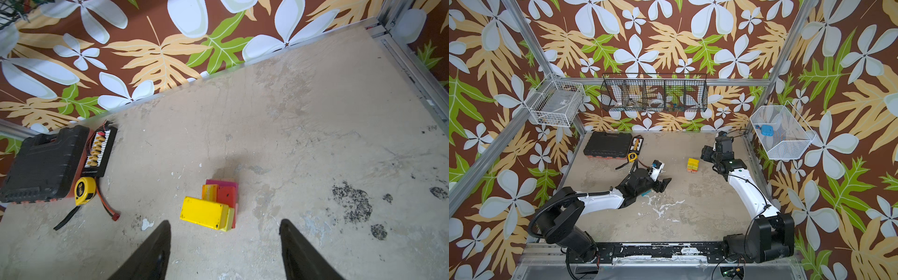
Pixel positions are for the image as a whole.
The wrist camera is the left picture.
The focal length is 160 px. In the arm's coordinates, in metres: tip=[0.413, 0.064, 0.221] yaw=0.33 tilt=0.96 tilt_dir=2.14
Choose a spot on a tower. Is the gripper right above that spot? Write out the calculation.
Tower: pixel (211, 205)
Going straight down, the gripper lands at: (261, 223)
Error right in the picture ≈ -0.050 m
Error up in the picture ≈ 0.021 m
Picture right, in the arm's axes = (cos(yaw), sin(yaw)) = (cos(0.33), sin(0.33)) = (0.946, 0.324)
Picture up, in the arm's axes = (-sin(yaw), cos(yaw)) = (-0.324, 0.946)
Move = error right × picture right + error up × picture up = -0.050 × (0.946, 0.324) + 0.021 × (-0.324, 0.946) = (-0.054, 0.004) m
New position = tip + move = (0.413, 0.064) + (-0.054, 0.004) = (0.359, 0.068) m
Length of the move = √((-0.054)² + 0.004²) = 0.054 m
Lined up (within 0.02 m)? 0.054 ≥ 0.02, so no
